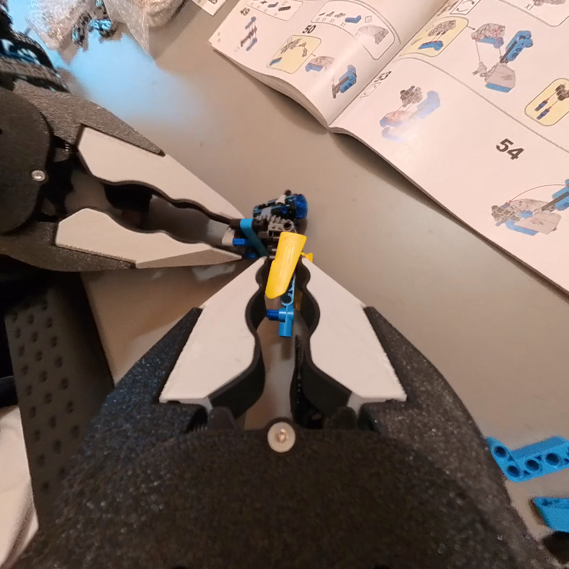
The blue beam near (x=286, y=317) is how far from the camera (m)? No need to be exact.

0.13 m

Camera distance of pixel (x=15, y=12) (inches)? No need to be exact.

19 in

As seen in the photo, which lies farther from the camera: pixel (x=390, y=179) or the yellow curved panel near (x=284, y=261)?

Pixel (x=390, y=179)

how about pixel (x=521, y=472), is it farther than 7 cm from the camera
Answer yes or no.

Yes

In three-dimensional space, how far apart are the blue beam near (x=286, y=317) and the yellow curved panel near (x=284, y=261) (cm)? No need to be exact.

3 cm

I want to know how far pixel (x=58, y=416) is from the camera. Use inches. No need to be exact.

8 in

